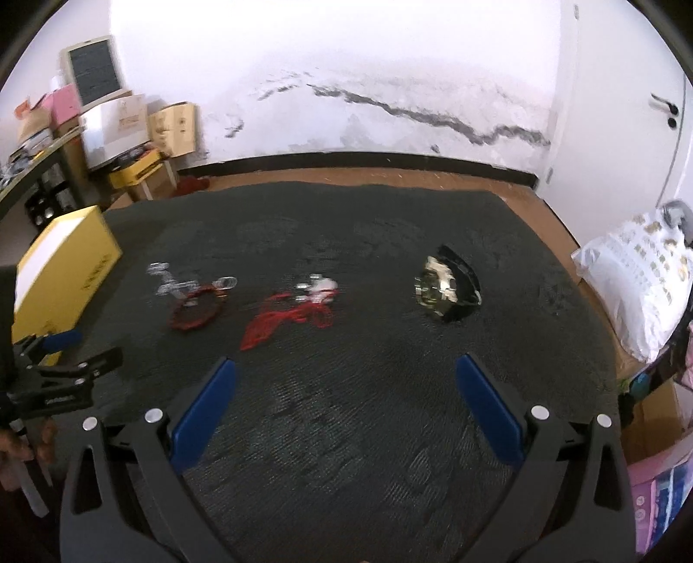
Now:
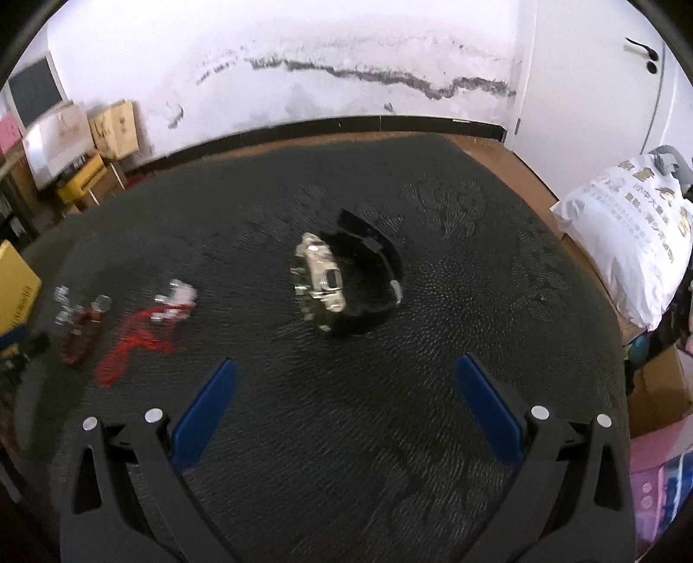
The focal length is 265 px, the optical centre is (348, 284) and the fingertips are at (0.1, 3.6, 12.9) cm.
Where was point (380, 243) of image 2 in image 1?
[467, 268]
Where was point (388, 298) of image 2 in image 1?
[473, 300]
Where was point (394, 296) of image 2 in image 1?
[477, 299]
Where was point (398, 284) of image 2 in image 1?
[478, 293]
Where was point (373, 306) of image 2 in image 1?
[468, 302]
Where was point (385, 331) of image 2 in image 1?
[467, 322]
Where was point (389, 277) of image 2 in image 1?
[473, 288]
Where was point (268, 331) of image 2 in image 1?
[397, 315]
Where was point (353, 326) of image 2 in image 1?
[452, 315]
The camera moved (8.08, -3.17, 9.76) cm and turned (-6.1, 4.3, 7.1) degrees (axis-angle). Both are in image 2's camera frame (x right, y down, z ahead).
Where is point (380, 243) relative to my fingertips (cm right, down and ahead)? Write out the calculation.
In image 1: (467, 268)
Lens distortion: too large to triangulate
Estimated depth ≈ 16.8 cm
Right of the camera = (x − centre x) × depth ÷ focal length = (380 − 348) × 16.8 ÷ 265 = 2.0 cm
Down from the camera = (y − centre y) × depth ÷ focal length = (243 − 284) × 16.8 ÷ 265 = -2.6 cm
From the fingertips = (right, down, depth) − fingertips = (2.0, -2.6, 16.8) − (0.1, 3.6, 12.9) = (1.9, -6.2, 3.9) cm
Is that point where the fingertips would close? no
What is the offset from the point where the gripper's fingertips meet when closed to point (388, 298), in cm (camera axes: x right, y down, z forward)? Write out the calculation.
In image 1: (473, 300)
Lens distortion: too large to triangulate
Estimated depth ≈ 14.4 cm
Right of the camera = (x − centre x) × depth ÷ focal length = (388 − 348) × 14.4 ÷ 265 = 2.2 cm
Down from the camera = (y − centre y) × depth ÷ focal length = (298 − 284) × 14.4 ÷ 265 = 0.8 cm
From the fingertips = (right, down, depth) − fingertips = (2.2, 0.8, 14.4) − (0.1, 3.6, 12.9) = (2.1, -2.8, 1.5) cm
Is that point where the fingertips would close? no
